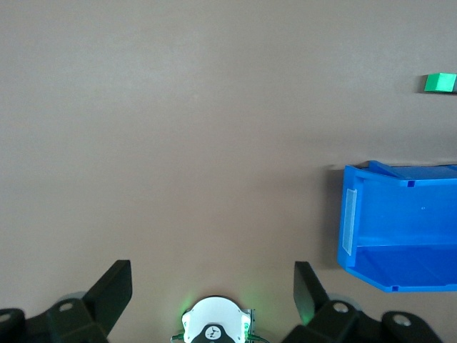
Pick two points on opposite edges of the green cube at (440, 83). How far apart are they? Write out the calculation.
True size ≈ 3.7 cm
Endpoints: (440, 73), (440, 91)
Size in pixels = 91 - 73 = 18 px
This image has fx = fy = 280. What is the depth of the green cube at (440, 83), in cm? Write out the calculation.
Depth = focal length * true size / size in pixels = 280 * 3.7 / 18 = 57.6 cm
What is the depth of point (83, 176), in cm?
66.8
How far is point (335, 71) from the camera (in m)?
0.591
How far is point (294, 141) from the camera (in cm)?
63.3
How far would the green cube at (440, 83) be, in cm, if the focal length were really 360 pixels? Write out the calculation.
Depth = focal length * true size / size in pixels = 360 * 3.7 / 18 = 74.0 cm
